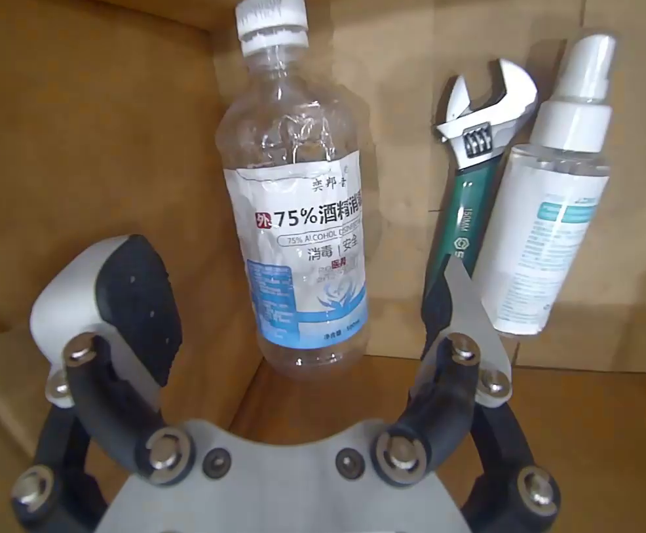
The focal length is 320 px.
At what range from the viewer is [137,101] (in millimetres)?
114

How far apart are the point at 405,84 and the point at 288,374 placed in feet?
0.538

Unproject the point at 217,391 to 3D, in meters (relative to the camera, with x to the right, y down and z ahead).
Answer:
(-0.064, 0.076, 0.191)

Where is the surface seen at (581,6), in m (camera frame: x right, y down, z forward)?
(0.112, -0.111, 0.126)

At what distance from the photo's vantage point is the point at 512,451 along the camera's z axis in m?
0.074

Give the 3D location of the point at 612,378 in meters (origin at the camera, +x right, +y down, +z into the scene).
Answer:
(0.178, 0.069, 0.204)

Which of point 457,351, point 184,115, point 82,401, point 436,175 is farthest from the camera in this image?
point 436,175

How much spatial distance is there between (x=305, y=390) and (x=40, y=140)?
0.683 ft

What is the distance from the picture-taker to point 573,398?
19.9 centimetres

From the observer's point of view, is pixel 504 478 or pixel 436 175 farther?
pixel 436 175

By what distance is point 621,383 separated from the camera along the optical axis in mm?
201

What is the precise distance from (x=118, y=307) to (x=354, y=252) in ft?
0.337

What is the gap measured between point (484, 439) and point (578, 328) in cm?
16.6

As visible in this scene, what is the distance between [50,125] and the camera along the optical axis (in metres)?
0.082

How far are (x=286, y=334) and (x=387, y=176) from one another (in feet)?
0.337

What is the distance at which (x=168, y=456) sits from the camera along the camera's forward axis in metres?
0.056

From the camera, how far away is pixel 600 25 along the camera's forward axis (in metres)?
0.129

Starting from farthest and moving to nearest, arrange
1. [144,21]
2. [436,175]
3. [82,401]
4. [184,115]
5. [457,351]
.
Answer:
[436,175], [184,115], [144,21], [457,351], [82,401]

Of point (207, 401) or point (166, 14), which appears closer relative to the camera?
point (166, 14)

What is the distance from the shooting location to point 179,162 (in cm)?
14.1

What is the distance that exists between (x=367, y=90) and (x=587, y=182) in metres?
0.105

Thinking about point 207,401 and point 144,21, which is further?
point 207,401

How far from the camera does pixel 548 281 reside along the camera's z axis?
0.511ft
